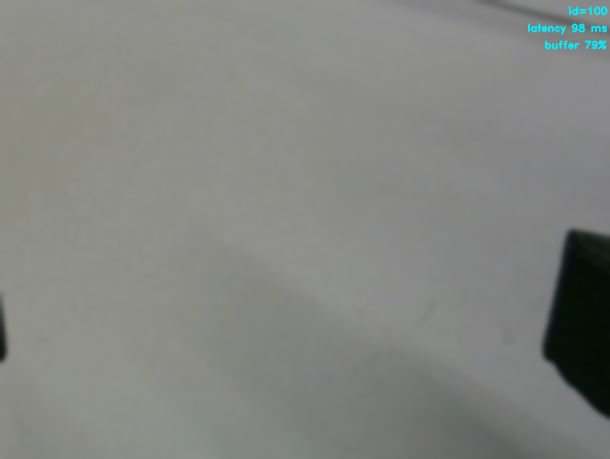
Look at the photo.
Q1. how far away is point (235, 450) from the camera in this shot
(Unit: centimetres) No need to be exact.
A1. 13

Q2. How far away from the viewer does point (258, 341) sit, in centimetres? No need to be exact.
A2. 15

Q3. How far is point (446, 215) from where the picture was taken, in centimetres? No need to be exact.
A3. 16

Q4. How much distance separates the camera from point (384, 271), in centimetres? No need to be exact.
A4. 15

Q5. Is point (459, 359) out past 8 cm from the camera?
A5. Yes

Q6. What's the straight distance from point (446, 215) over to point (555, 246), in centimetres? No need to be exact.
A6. 3

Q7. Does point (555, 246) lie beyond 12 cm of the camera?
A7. Yes

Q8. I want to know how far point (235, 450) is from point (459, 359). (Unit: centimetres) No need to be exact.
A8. 6

